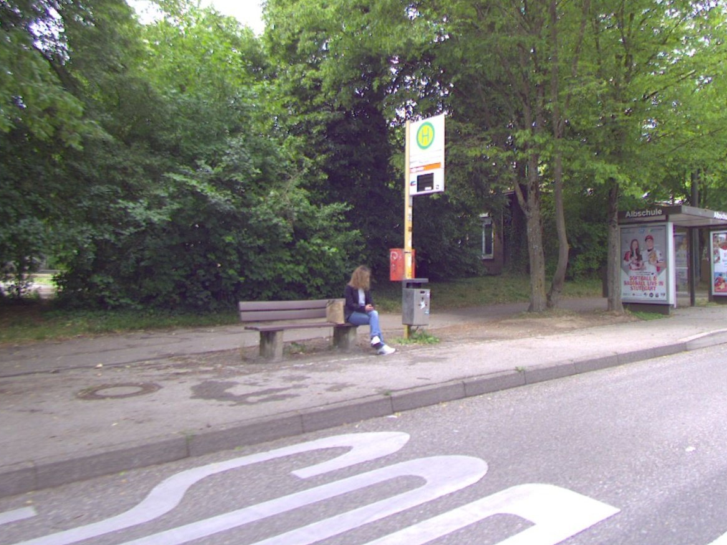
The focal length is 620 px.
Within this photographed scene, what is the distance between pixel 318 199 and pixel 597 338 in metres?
8.66

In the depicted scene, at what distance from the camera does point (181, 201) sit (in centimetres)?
1291

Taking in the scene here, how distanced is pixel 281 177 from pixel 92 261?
17.0 ft

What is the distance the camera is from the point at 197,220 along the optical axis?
12952mm

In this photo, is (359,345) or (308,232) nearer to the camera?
(359,345)

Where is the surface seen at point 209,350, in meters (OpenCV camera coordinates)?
(-2.32, 1.12, 9.34)

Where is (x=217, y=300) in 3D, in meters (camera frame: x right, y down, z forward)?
(-3.31, 0.60, 14.02)

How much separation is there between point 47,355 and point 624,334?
880 centimetres

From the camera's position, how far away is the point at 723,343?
999 cm

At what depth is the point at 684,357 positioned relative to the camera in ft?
28.4

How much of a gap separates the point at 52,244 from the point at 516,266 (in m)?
17.3

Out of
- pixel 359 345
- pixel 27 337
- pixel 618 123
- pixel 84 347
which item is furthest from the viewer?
pixel 618 123

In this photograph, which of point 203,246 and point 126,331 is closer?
point 126,331

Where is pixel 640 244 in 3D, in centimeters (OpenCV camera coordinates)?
(674, -67, 1504)

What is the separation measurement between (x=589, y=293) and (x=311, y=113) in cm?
1174

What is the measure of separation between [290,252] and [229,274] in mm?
2028

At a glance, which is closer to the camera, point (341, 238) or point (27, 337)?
point (27, 337)

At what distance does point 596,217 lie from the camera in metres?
25.0

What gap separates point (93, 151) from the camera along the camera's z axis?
13262mm

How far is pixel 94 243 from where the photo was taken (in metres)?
13.0

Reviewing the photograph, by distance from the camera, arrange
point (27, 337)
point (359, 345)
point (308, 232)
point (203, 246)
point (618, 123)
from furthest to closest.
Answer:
1. point (308, 232)
2. point (203, 246)
3. point (618, 123)
4. point (27, 337)
5. point (359, 345)

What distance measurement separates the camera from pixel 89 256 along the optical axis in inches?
514

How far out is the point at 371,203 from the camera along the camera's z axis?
17.4m
